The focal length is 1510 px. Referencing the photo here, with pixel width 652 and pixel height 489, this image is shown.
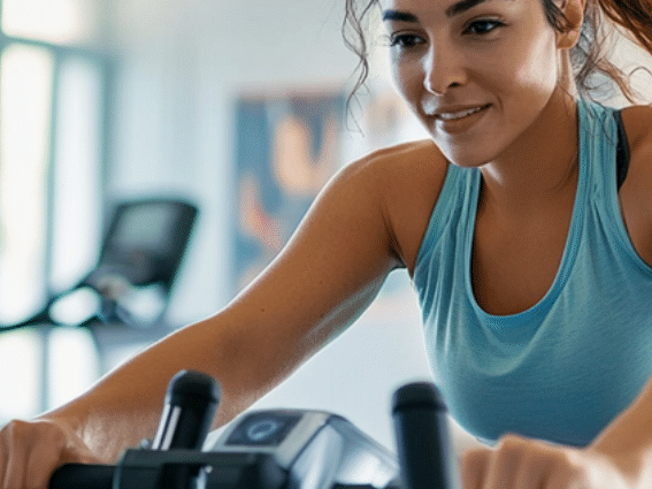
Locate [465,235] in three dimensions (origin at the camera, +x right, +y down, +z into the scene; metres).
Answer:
(0.12, -0.01, 1.33)

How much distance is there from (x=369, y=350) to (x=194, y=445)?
5.63 metres

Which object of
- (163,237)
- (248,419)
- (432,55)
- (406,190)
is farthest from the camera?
(163,237)

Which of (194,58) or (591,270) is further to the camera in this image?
(194,58)

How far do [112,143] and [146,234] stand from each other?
2296mm

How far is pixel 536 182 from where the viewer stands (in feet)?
4.34

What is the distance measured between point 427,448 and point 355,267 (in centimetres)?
66

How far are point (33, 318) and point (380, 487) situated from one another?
4.08 meters

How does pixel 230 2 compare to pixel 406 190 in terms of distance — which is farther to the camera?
pixel 230 2

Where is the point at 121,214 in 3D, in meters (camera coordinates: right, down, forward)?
(-0.69, -0.10, 5.13)

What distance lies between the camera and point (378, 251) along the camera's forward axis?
1406 mm

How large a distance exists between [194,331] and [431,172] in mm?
279

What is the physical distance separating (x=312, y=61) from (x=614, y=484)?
6.00 m

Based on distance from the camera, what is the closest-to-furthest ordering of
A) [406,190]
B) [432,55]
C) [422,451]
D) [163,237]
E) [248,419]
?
1. [422,451]
2. [248,419]
3. [432,55]
4. [406,190]
5. [163,237]

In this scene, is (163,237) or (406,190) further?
(163,237)

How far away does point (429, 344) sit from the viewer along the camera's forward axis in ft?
4.52

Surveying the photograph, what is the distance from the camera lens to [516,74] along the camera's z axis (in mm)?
1172

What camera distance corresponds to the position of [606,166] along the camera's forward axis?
1.27m

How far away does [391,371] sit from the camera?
647cm

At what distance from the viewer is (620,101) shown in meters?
4.93

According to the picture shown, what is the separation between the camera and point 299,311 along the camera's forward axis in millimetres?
1356

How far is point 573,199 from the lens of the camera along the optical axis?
1.29m

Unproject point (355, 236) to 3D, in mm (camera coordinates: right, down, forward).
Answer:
(28, -7, 1390)
